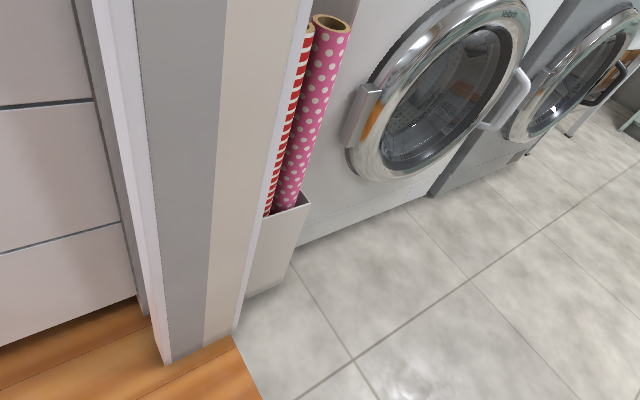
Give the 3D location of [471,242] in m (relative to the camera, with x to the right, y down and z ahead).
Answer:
(0.494, 0.139, 1.134)

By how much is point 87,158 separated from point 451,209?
110.2cm

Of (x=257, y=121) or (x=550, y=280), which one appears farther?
(x=550, y=280)

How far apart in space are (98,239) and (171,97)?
12.91 inches

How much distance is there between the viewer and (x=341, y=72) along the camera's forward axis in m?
0.533

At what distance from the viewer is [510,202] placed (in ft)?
4.414

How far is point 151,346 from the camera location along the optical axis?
68.5 centimetres

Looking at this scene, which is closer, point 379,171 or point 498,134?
point 379,171

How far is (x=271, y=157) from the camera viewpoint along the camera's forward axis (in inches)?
15.42

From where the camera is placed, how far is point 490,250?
1132mm

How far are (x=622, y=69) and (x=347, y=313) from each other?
116.5cm

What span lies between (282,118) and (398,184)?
0.691 m

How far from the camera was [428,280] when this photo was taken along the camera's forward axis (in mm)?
980

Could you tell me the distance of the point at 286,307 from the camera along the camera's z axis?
81.4 centimetres

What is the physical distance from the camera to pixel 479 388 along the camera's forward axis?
2.646ft

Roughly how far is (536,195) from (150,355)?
1.468 meters

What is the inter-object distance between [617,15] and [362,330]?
1012 mm

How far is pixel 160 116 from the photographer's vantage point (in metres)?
0.277

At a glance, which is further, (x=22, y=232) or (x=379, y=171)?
(x=379, y=171)

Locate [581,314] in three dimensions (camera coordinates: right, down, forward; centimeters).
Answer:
(78.9, 34.5, 104.9)

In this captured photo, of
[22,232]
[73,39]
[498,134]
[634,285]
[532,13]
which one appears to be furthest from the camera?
[634,285]

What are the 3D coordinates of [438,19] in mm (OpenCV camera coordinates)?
(183, -279, 537)

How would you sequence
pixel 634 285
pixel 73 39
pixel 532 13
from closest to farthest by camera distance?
pixel 73 39 < pixel 532 13 < pixel 634 285
